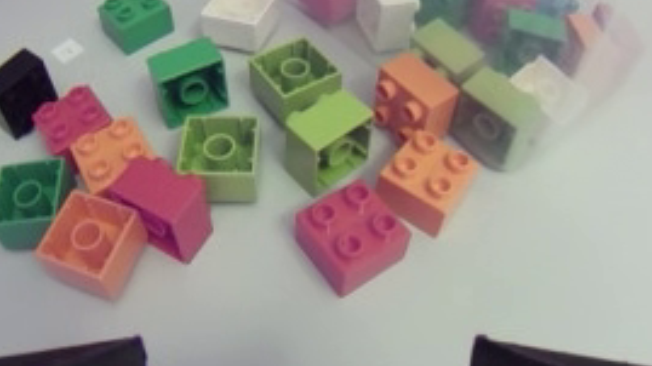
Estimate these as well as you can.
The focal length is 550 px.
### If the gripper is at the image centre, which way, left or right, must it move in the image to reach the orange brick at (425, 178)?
right

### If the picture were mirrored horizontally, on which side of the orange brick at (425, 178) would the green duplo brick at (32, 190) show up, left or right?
right

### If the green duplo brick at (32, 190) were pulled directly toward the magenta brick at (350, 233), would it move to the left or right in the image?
right

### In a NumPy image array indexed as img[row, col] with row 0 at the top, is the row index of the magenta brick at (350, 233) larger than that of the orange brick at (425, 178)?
yes

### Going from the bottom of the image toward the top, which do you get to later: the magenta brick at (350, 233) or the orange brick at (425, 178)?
the orange brick

